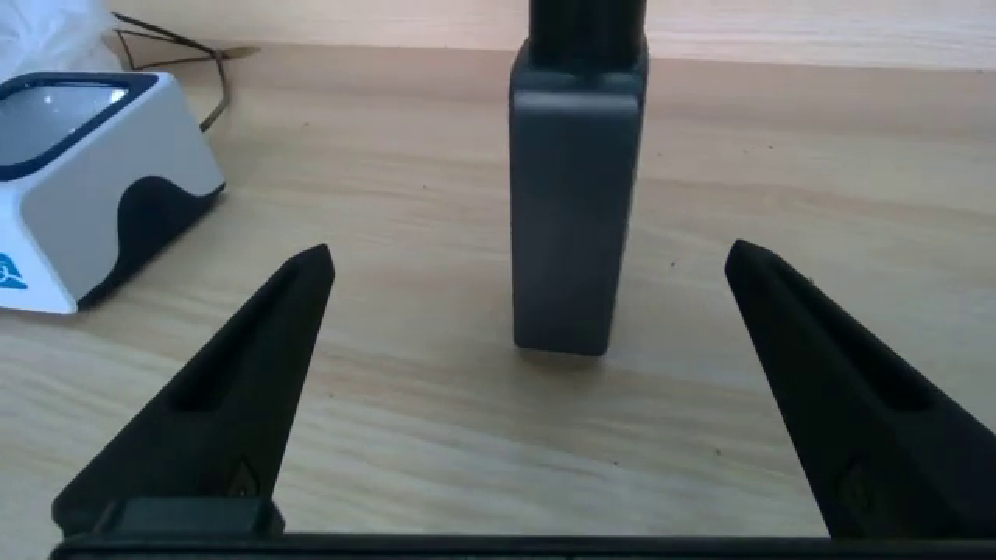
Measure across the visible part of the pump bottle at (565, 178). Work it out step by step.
True span ≈ 3.4 cm
Edge pixels: (511, 178), (634, 178)
Span in the image = 634 - 511 = 123 px
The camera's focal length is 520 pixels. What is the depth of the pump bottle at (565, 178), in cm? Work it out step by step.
Distance = focal length * true span / span in the image = 520 * 3.4 / 123 = 14.4 cm
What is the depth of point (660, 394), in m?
0.193
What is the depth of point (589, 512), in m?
0.162
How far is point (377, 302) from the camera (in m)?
0.242
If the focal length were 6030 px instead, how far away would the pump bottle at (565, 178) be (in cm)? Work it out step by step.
Distance = focal length * true span / span in the image = 6030 * 3.4 / 123 = 166.7 cm
